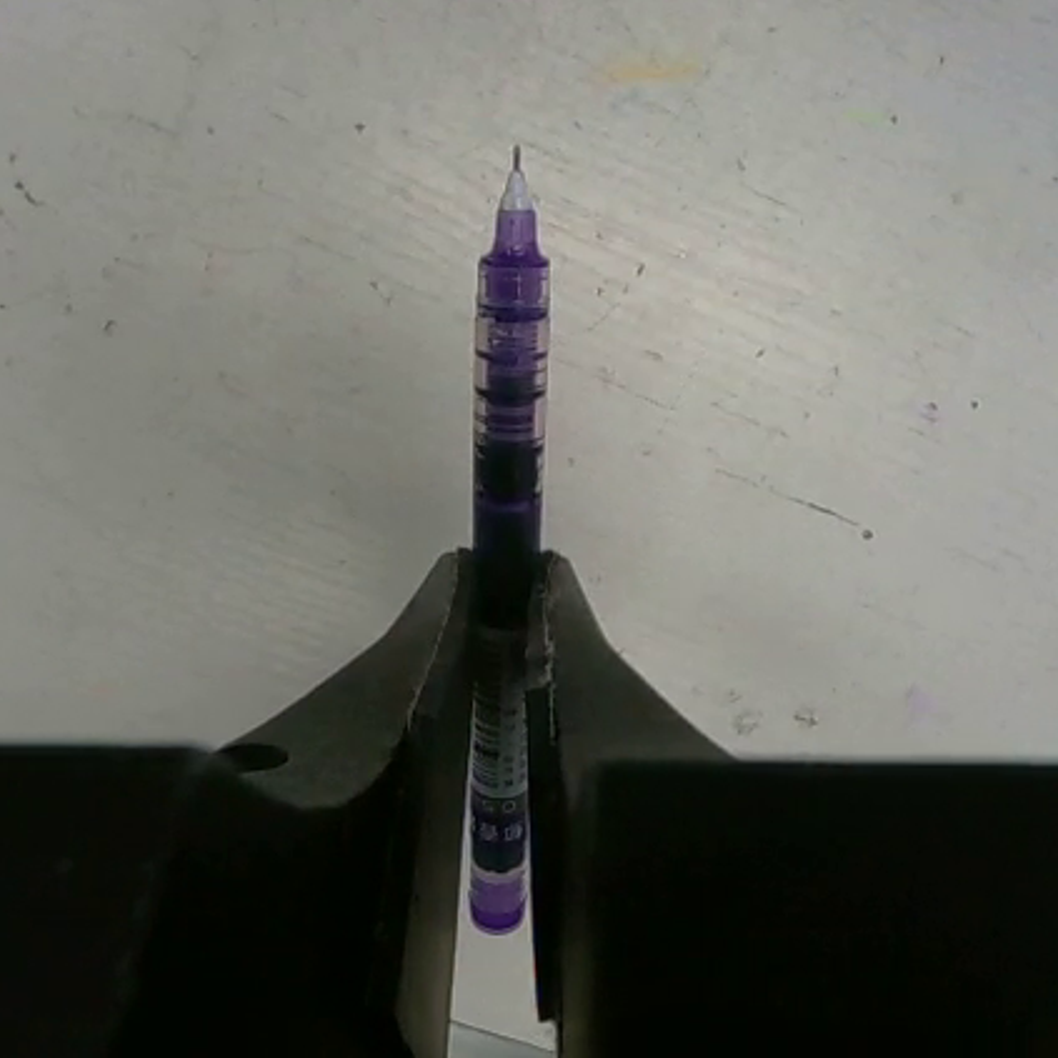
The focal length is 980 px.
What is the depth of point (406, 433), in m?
0.228
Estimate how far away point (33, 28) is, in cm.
21.0
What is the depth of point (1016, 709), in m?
0.249
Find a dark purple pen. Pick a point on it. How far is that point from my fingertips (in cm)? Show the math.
Where the fingertips would meet: pixel (507, 581), depth ~ 14.9 cm
Dark purple pen: pixel (511, 288), depth ~ 12.4 cm
Ahead = object depth - fingertip depth = 12.4 - 14.9 = -2.5 cm
Right of the fingertips ~ 0.2 cm
Down from the fingertips ~ -4.0 cm
Distance = sqrt(ahead**2 + right**2 + down**2) = sqrt((-2.5)**2 + 0.2**2 + (-4.0)**2) = 4.7 cm
